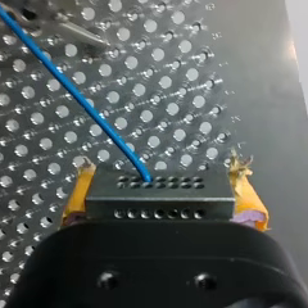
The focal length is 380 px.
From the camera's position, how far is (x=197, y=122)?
0.28 meters

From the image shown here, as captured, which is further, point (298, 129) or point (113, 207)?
point (298, 129)

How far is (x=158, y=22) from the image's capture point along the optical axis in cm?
27.2

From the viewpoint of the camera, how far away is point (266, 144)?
0.28 meters

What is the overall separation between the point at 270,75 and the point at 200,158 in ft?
0.25

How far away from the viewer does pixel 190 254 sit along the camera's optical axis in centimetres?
8.1

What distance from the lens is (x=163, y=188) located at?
113 mm

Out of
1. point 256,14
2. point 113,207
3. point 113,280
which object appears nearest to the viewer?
point 113,280

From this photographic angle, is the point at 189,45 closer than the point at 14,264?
Yes

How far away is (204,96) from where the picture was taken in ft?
0.91

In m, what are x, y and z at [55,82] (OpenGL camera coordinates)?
(-0.073, 0.053, -0.287)

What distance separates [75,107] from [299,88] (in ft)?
0.54

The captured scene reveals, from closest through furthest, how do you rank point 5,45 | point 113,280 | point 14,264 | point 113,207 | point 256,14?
point 113,280, point 113,207, point 256,14, point 5,45, point 14,264

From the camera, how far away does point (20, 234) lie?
1.025ft

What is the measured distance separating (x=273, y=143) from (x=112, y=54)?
0.439ft

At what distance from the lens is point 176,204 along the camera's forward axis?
0.11m

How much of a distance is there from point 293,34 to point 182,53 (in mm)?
79

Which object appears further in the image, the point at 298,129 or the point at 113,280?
the point at 298,129

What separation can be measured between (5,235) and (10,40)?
0.15 m

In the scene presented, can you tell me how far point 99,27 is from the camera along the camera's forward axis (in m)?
0.28

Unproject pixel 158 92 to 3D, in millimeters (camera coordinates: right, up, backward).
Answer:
(3, 44, -280)

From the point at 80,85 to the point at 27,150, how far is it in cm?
6.6

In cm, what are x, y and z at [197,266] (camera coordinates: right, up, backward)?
(0.9, -2.3, -7.8)
